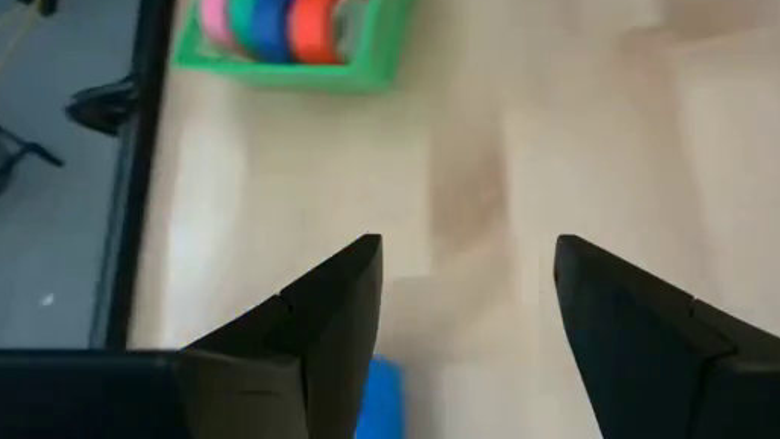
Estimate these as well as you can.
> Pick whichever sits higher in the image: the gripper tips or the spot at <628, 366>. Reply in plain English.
The gripper tips are higher in the image.
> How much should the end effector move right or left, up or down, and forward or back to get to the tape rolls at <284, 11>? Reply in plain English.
From the current fingertip position, the tape rolls at <284, 11> is reached by moving 9.3 centimeters to the left, 4.5 centimeters up and 21.0 centimeters forward.
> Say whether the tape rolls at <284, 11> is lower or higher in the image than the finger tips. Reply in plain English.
In the image, the tape rolls at <284, 11> appears higher than the finger tips.
